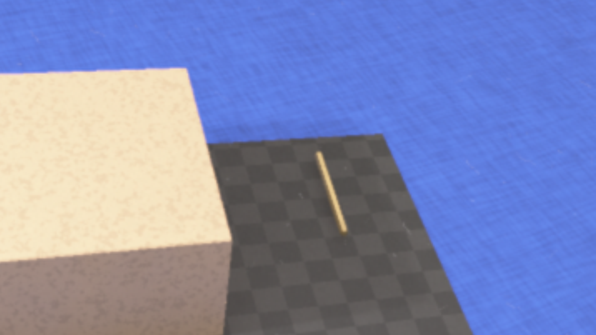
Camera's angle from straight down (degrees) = 49
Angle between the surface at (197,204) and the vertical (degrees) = 90
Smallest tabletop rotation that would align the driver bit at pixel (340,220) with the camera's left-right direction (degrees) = 78
